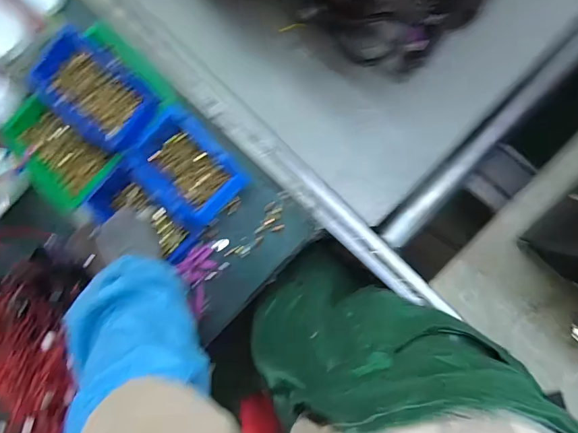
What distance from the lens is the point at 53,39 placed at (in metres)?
0.566

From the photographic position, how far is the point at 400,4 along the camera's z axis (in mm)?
549

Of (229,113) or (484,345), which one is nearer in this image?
(484,345)

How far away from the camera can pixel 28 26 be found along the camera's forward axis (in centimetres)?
58.5

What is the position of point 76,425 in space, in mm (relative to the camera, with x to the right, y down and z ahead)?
(-148, 146, 275)

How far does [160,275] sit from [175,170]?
0.797 feet

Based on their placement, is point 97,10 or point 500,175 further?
point 500,175

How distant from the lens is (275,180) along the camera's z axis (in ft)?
2.105

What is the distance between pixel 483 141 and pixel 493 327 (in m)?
0.285

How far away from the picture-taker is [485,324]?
0.575m

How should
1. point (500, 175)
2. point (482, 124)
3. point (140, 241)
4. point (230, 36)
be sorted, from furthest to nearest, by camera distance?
1. point (500, 175)
2. point (230, 36)
3. point (482, 124)
4. point (140, 241)

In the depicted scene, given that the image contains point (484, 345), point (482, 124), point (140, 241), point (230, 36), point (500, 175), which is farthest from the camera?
point (500, 175)

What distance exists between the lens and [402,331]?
445mm

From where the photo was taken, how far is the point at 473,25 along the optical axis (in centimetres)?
56.2

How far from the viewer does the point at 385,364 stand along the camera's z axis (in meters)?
0.355

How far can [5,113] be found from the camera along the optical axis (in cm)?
67.3

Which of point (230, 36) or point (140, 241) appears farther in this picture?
point (230, 36)

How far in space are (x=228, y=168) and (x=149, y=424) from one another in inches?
16.90

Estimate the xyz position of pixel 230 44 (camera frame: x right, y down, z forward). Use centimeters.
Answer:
(-9.6, -28.8, 65.2)

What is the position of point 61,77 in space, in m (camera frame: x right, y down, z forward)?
(-0.335, -0.205, 0.585)

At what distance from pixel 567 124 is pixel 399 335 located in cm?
56.3

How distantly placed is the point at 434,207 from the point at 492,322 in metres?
0.192

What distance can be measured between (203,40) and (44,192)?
1.225 feet
